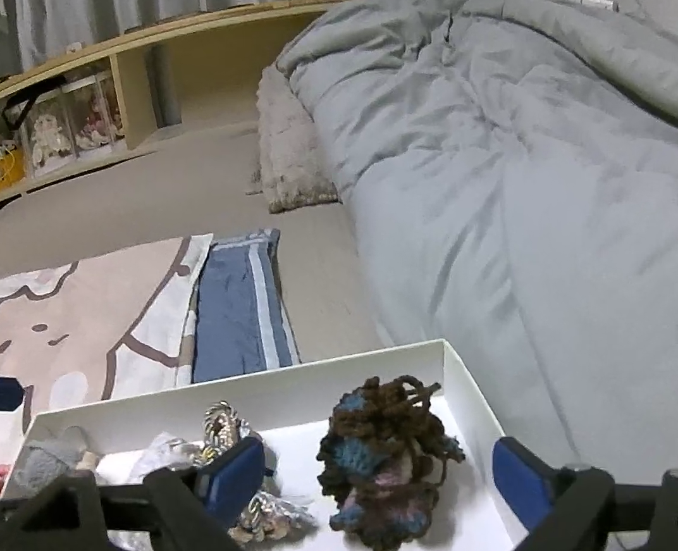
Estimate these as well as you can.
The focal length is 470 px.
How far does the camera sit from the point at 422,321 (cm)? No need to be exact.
36 centimeters.

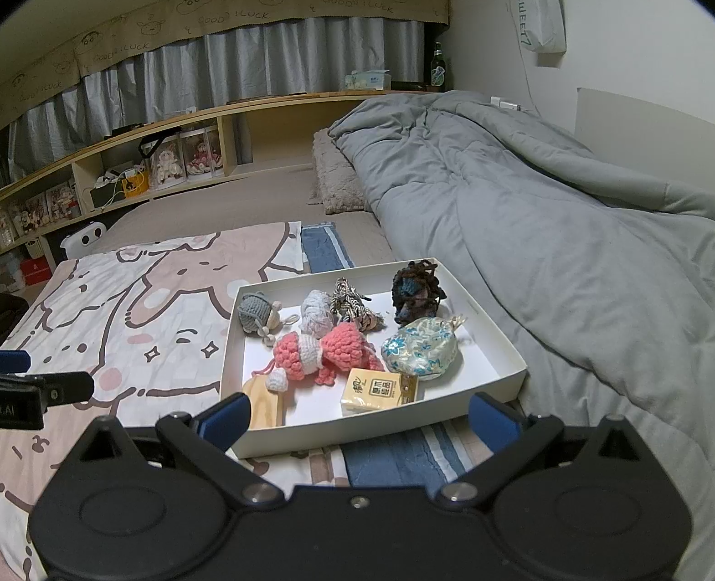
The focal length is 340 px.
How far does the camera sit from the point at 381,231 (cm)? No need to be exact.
82 centimeters.

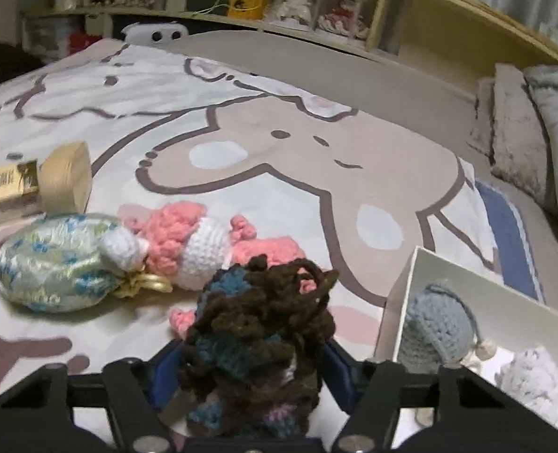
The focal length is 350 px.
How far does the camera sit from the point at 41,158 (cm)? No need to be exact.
28 centimeters.

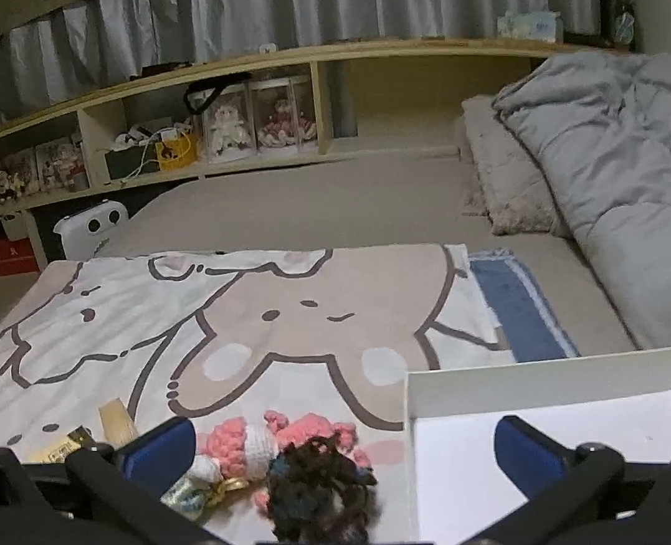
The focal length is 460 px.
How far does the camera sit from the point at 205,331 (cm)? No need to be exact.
55 centimeters.

